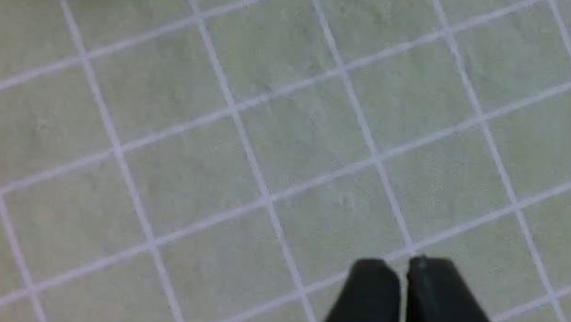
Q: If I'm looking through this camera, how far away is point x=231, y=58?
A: 13.8 inches.
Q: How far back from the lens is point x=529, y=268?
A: 13.6 inches.
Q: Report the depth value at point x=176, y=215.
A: 13.7 inches.
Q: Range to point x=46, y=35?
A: 13.8 inches.
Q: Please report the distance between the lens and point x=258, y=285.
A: 13.6 inches.
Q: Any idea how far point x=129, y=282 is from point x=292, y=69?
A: 4.2 inches.
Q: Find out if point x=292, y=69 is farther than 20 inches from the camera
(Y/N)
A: N.
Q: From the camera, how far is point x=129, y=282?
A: 13.6 inches.
